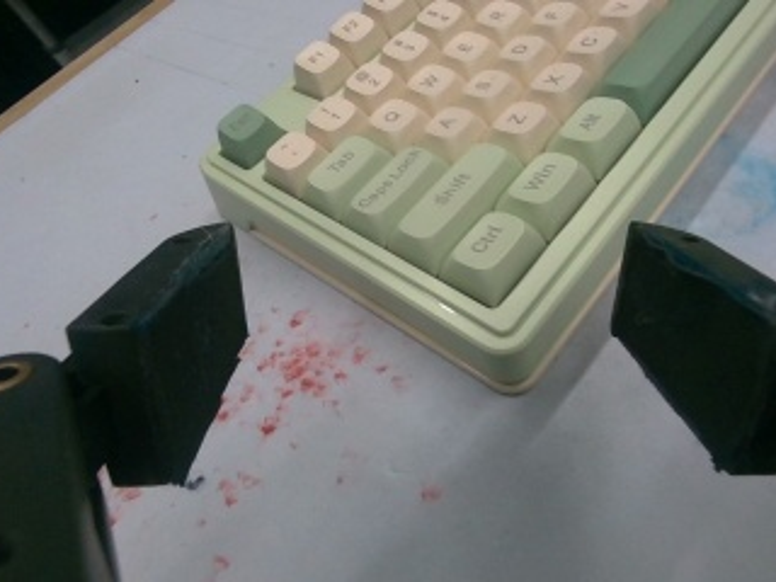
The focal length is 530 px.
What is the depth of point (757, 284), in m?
0.078
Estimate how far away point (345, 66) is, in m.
0.190
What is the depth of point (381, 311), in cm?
15.6
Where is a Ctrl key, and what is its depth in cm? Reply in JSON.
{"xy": [488, 238], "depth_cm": 13.0}
